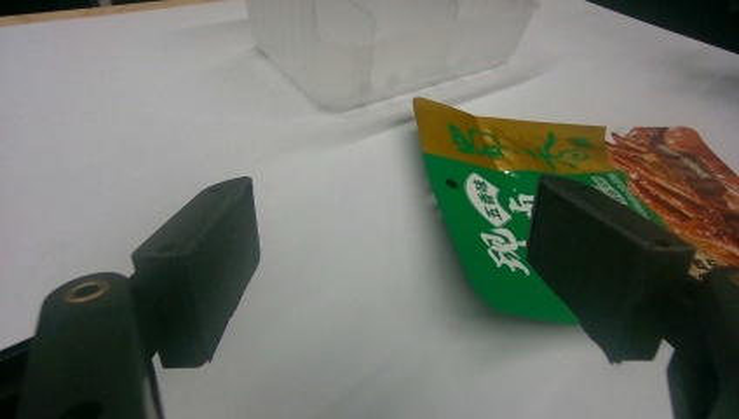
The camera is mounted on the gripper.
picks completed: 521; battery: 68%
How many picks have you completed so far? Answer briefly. 521 picks
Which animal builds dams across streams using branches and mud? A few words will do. The beaver
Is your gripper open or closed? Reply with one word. Open
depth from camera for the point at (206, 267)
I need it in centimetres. 7.5 cm
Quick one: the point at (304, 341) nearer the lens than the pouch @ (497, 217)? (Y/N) Y
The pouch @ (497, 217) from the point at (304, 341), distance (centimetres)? 11.7 cm
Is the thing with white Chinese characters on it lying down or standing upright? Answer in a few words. Lying down
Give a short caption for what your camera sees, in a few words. Snack packet near a plastic container
